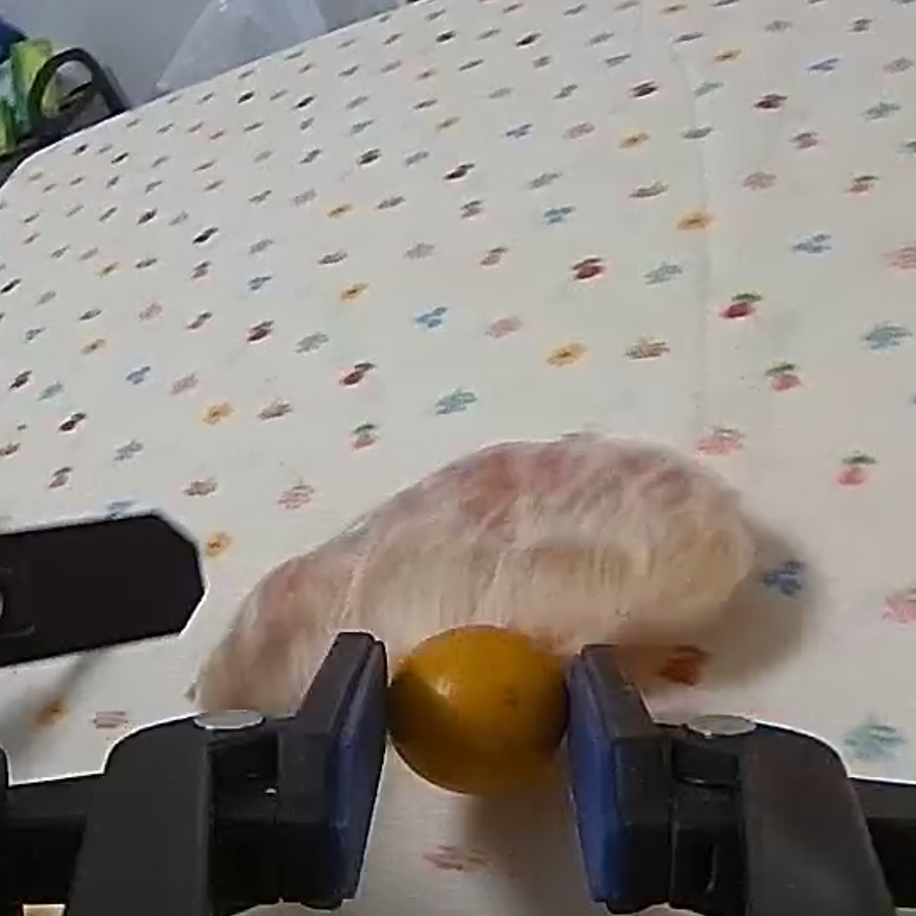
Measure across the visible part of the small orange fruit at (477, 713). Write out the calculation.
Real size ≈ 1.9 cm
Endpoints: (477, 627), (477, 795)
Size in the image = 795 - 627 = 168 px
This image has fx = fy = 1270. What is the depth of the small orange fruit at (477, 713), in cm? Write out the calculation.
Distance = focal length × real size / size in the image = 1270 × 1.9 / 168 = 14.4 cm
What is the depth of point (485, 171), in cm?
34.1
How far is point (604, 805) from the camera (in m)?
0.10
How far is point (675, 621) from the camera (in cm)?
17.4
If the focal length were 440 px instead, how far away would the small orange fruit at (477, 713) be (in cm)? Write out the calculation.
Distance = focal length × real size / size in the image = 440 × 1.9 / 168 = 5.0 cm
